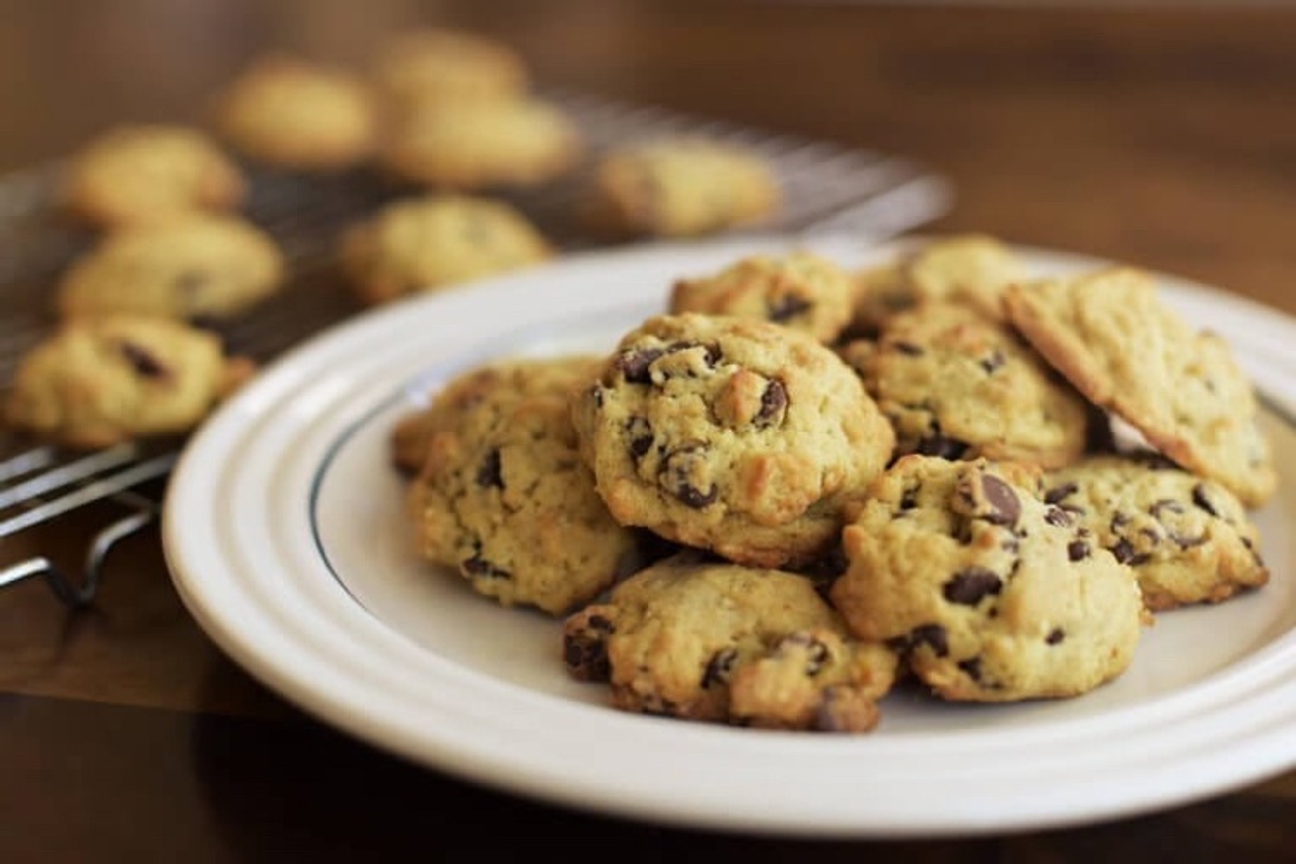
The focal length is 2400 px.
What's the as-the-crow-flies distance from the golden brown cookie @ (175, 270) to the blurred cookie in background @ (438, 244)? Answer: 2.8 in
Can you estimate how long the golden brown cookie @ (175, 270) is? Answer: 2.3 in
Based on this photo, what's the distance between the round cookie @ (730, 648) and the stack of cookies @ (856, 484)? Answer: 1.7 in
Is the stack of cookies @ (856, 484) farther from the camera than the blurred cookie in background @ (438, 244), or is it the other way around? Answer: The blurred cookie in background
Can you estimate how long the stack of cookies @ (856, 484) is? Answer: 6.4 in
